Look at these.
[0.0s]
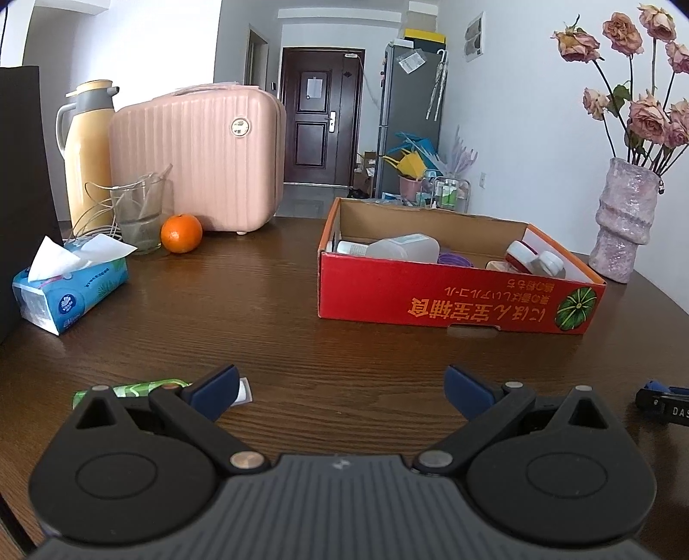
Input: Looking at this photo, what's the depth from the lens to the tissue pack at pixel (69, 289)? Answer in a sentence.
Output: Its depth is about 0.245 m.
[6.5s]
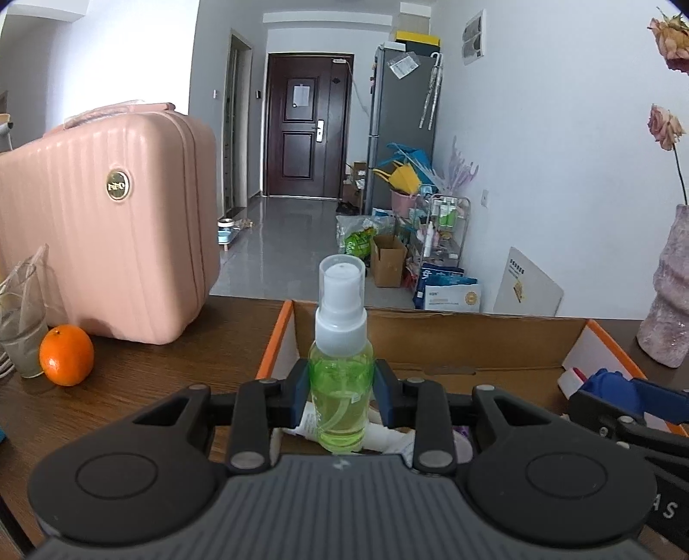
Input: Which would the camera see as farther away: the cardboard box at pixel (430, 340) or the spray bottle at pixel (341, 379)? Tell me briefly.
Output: the cardboard box
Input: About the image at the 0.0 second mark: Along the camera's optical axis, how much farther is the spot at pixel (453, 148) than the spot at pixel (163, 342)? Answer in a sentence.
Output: The spot at pixel (453, 148) is farther by 2.013 m.
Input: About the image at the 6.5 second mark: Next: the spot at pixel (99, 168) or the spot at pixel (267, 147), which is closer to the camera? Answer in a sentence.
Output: The spot at pixel (99, 168) is in front.
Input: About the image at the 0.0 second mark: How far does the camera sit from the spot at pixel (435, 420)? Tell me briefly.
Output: Somewhere near 0.211 m.
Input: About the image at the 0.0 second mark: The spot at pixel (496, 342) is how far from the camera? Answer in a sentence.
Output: The depth is 0.296 m.
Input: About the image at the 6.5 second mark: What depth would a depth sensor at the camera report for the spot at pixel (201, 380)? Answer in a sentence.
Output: The camera is 0.270 m from the spot at pixel (201, 380).
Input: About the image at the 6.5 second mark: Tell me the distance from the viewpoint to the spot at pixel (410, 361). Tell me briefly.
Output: Somewhere near 0.304 m.
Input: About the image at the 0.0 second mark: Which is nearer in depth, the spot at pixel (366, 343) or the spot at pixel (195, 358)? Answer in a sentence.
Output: The spot at pixel (195, 358) is closer.
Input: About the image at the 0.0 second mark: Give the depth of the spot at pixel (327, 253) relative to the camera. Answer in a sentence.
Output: I'd say 0.280 m.
